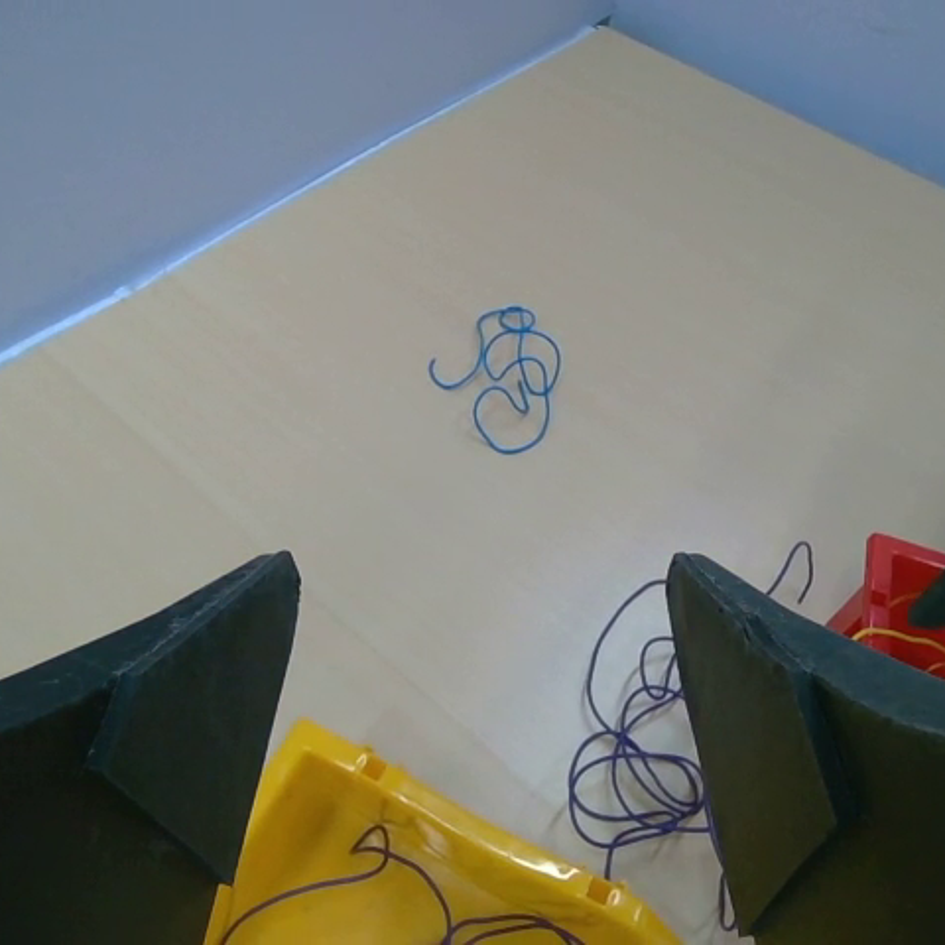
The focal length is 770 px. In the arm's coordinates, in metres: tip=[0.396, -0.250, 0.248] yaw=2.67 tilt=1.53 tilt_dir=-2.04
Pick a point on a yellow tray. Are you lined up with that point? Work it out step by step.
Yellow tray: pixel (329, 788)
Going straight down, the gripper lands at: (472, 839)
Error right in the picture ≈ -0.057 m
Error up in the picture ≈ 0.009 m
Picture right, in the arm's axes = (cos(yaw), sin(yaw)) = (cos(2.67), sin(2.67)) = (-0.891, 0.454)
Picture up, in the arm's axes = (-sin(yaw), cos(yaw)) = (-0.454, -0.891)
Move = error right × picture right + error up × picture up = -0.057 × (-0.891, 0.454) + 0.009 × (-0.454, -0.891) = (0.047, -0.034) m
Target = tip + move = (0.396, -0.250) + (0.047, -0.034) = (0.443, -0.284) m
Distance to move = √(0.047² + (-0.034)²) = 0.058 m
Lined up (within 0.02 m)? 0.058 ≥ 0.02, so no
